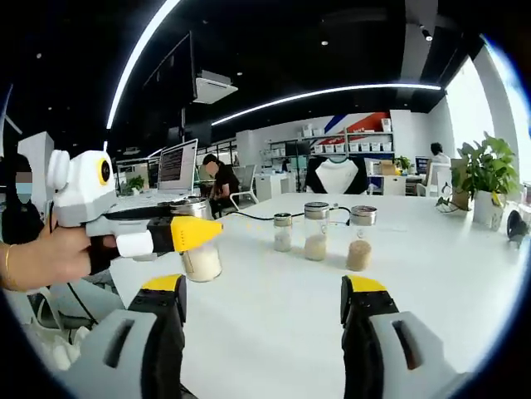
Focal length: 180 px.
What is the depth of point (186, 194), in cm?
69.0
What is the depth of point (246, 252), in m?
0.429
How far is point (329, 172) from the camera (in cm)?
120.7
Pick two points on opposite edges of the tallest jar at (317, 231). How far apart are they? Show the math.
Physical span: about 4.6 cm
Endpoints: (305, 231), (327, 231)
Apparent span = 327 - 305 = 22 px
